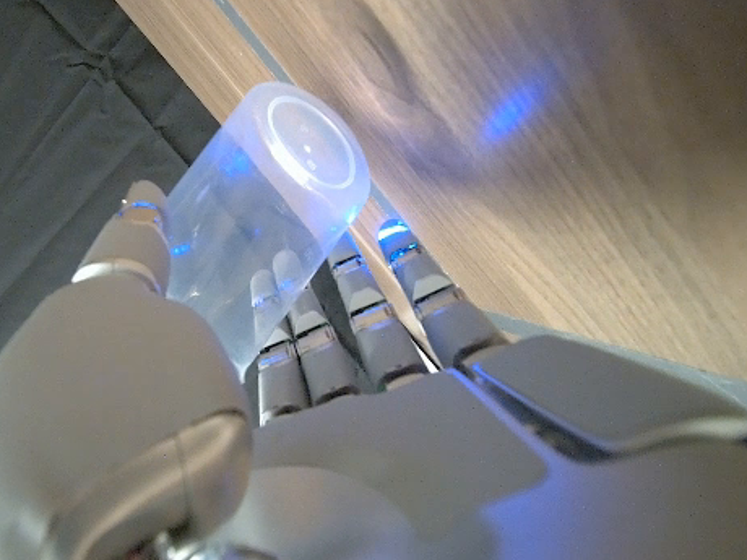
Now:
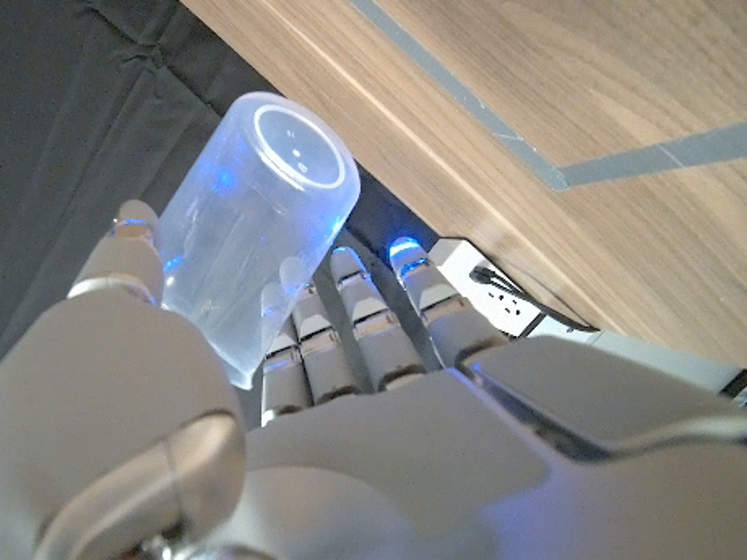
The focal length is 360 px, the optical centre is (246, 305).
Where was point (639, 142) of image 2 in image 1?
[546, 320]
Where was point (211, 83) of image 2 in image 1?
[164, 108]
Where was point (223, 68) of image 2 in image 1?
[177, 95]
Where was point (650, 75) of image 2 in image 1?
[558, 277]
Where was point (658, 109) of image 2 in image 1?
[564, 305]
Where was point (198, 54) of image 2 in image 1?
[153, 74]
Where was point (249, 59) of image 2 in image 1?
[201, 97]
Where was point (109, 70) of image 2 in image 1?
[50, 72]
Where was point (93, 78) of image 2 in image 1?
[30, 77]
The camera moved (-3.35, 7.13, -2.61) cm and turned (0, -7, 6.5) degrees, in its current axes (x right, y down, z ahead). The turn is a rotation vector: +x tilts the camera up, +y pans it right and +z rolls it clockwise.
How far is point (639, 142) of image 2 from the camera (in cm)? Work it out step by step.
In image 1: (546, 320)
Lens distortion: small, but non-square pixels can throw off triangulation
Estimated depth ≈ 20.1 cm
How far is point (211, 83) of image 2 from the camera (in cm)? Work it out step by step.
In image 1: (164, 108)
Lens distortion: small, but non-square pixels can throw off triangulation
Estimated depth ≈ 59.0 cm
